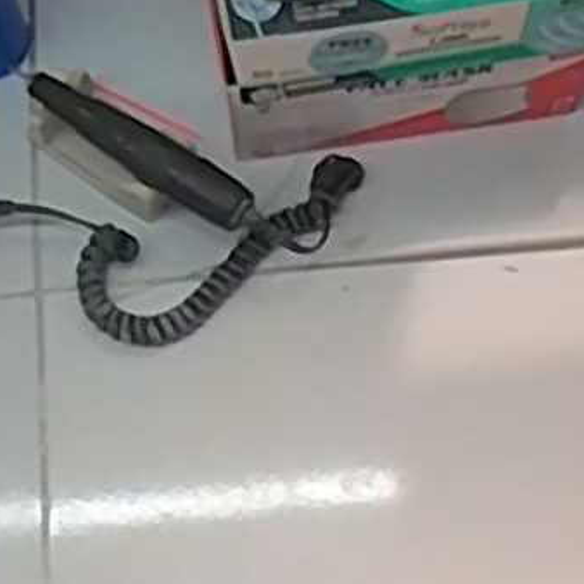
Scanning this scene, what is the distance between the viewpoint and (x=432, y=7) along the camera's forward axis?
580 mm

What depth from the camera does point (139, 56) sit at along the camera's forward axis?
2.573 feet

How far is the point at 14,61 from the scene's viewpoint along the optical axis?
71.3cm

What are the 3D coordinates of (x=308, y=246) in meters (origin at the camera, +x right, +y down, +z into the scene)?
(0.009, -0.025, 0.682)

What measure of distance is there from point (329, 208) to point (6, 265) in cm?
18.1

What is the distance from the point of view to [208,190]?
65.7cm

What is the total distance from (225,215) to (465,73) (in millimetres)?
145

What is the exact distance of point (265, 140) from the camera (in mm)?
683

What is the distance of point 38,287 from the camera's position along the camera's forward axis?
0.689 m

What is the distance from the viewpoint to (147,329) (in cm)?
66.9

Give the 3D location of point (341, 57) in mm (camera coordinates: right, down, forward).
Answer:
(24, -112, 596)

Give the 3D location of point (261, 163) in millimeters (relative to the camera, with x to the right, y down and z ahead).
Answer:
(-17, -72, 703)

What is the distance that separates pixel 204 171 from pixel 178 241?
0.162 ft

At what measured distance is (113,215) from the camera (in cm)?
69.6

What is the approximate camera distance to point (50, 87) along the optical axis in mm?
684
